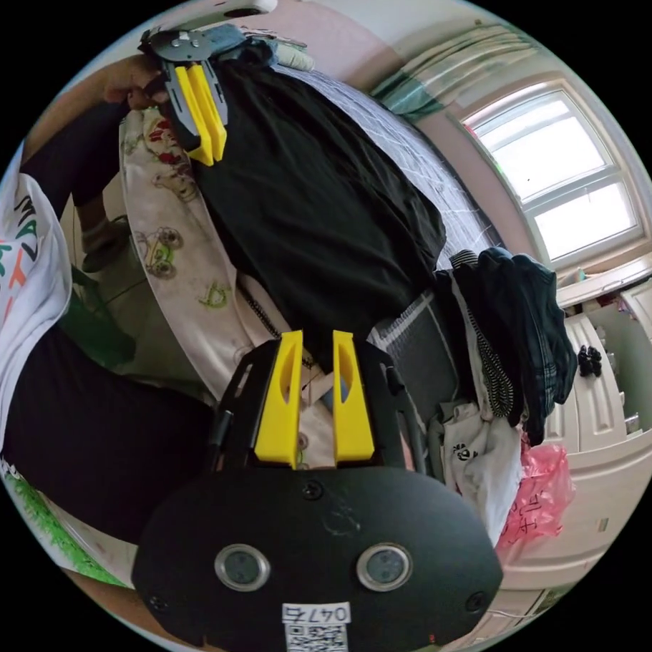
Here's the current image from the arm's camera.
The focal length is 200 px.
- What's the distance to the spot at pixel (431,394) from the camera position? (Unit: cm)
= 30.7
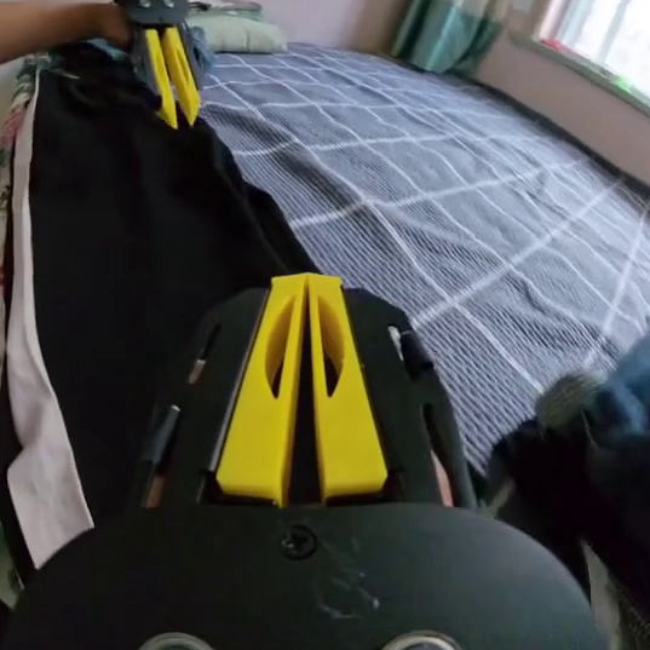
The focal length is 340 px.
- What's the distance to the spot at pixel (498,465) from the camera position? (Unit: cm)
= 30.2
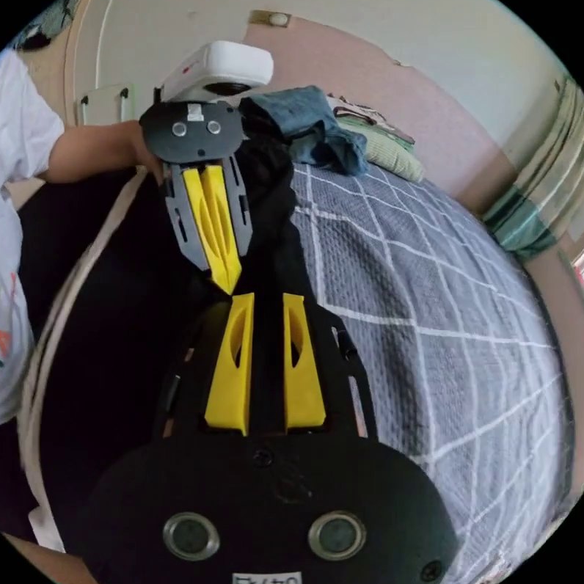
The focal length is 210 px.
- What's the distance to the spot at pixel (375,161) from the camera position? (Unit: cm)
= 74.3
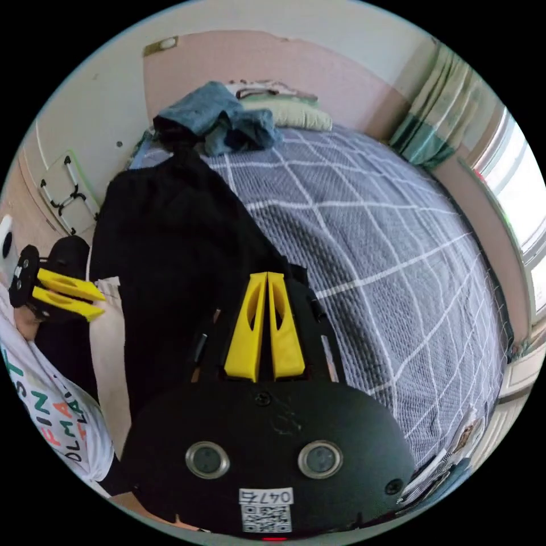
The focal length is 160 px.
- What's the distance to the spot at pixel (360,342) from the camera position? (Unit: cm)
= 23.5
